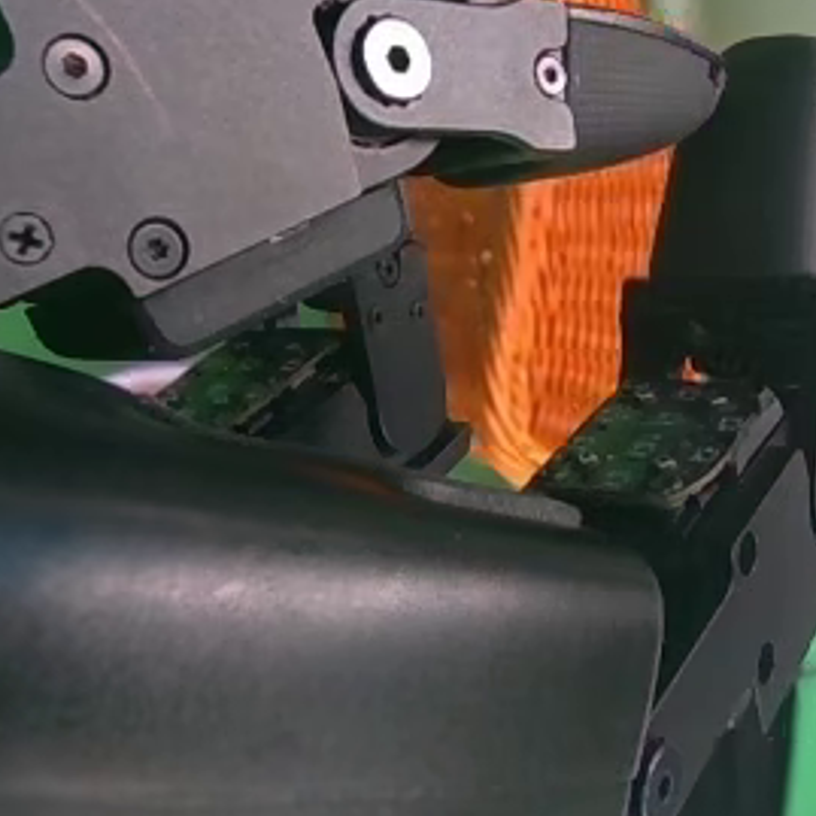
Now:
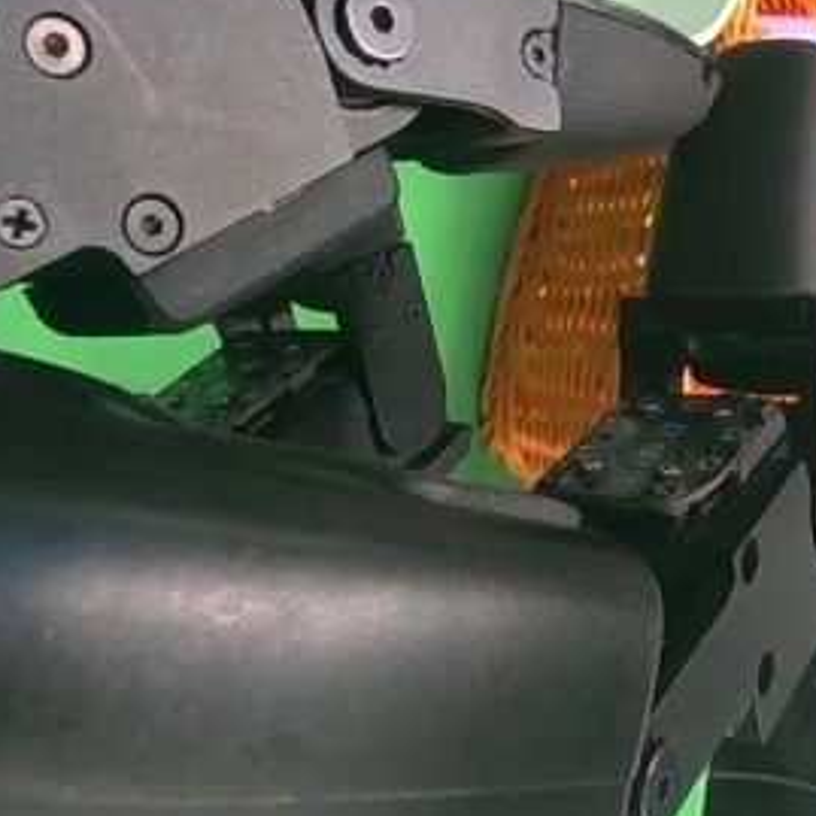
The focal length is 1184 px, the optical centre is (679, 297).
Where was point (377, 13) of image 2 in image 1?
moved
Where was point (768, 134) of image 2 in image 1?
moved
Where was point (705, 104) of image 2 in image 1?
on the gripper
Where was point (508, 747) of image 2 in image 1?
on the gripper
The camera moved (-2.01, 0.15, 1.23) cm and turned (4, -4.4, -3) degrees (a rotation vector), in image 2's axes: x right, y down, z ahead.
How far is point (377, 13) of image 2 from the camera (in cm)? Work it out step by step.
Match in image 1: it moved, so can't triangulate
Estimated depth ≈ 11.1 cm
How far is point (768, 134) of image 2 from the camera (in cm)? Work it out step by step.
Match in image 1: it moved, so can't triangulate
Estimated depth ≈ 15.8 cm
